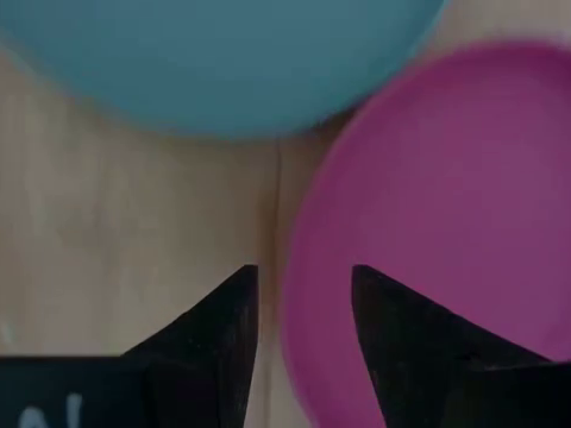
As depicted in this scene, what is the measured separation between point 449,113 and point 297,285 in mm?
94

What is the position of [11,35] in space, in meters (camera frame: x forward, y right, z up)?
(0.116, -0.085, 0.055)

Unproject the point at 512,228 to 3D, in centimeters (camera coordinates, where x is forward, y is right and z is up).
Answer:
(17.7, 10.3, -0.7)

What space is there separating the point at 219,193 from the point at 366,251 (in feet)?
0.215

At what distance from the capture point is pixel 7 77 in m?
0.119

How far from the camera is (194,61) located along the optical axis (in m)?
0.134

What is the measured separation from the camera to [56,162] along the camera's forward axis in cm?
12.6

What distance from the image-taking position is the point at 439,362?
2.43 inches

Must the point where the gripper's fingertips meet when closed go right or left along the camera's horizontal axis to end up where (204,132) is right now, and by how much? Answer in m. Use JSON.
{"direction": "left", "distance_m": 0.036}

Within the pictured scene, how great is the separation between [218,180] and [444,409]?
0.105m

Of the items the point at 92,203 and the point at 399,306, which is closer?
the point at 399,306

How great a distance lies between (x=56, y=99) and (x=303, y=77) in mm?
86

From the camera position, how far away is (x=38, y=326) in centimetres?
13.0

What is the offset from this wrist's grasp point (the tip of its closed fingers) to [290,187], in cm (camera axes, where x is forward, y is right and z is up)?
(4.1, -0.5, 3.1)

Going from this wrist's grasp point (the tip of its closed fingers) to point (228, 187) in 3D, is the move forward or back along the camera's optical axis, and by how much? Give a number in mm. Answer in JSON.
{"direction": "forward", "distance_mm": 34}

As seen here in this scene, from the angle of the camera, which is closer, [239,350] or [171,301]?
[239,350]

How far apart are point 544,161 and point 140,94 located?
17.2cm

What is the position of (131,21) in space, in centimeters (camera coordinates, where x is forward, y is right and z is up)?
(12.7, -5.2, 6.4)

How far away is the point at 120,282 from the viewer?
0.136 m

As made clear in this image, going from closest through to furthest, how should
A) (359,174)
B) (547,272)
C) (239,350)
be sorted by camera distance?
(239,350) → (359,174) → (547,272)

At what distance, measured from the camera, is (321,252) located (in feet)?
0.506

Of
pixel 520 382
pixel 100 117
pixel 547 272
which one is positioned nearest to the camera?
pixel 520 382

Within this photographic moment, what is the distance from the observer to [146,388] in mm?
34

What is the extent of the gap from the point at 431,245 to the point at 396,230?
1.9cm

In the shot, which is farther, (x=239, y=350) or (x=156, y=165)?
(x=156, y=165)

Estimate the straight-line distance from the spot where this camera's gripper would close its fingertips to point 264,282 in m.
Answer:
0.046

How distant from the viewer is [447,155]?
0.164m
